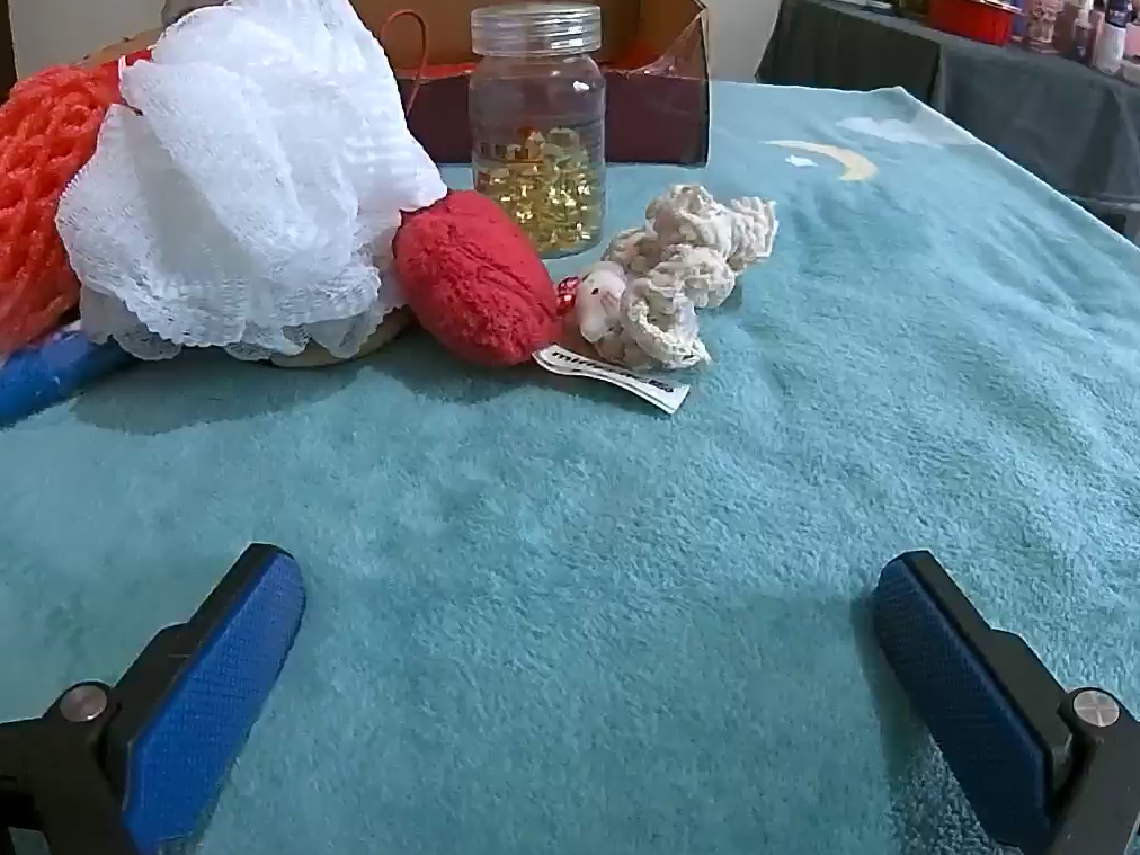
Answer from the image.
Operator: Tell me the distance from the viewpoint to the cream crochet scrunchie. In centimetres, please.
Robot: 15.2
Operator: What's the minimum gripper opening that fits around the red knitted ball? In centimetres, please.
Robot: 4.4
